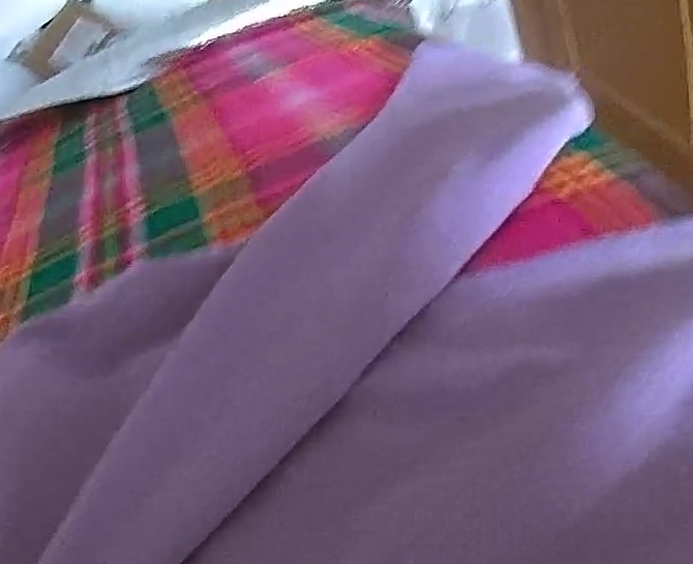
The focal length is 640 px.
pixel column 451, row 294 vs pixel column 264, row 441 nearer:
pixel column 264, row 441
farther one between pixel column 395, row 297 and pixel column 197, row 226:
pixel column 197, row 226
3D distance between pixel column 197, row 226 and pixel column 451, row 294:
15.7 cm
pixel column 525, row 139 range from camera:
26.8 cm
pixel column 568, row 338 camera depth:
18.3 cm
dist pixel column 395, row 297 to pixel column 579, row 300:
6.0 cm
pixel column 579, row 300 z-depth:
19.4 cm
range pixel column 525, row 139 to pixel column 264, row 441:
17.9 cm
